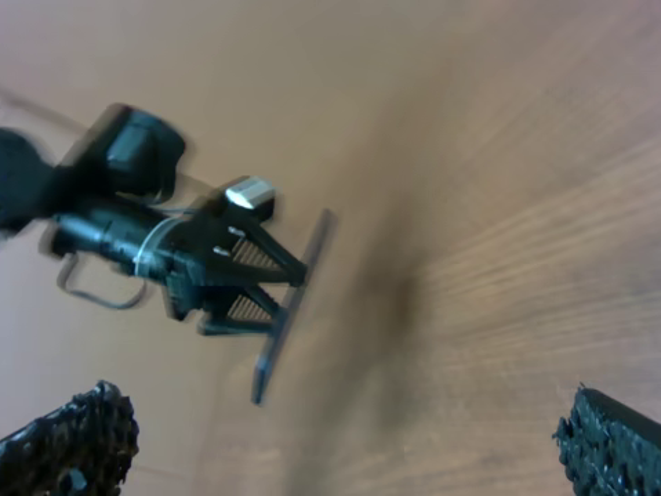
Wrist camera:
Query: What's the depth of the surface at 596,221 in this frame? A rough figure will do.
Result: 256mm, roughly.
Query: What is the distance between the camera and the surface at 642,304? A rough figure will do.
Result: Roughly 213mm.
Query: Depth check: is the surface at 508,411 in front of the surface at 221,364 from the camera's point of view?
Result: yes
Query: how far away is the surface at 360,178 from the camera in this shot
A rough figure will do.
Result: The depth is 675mm.
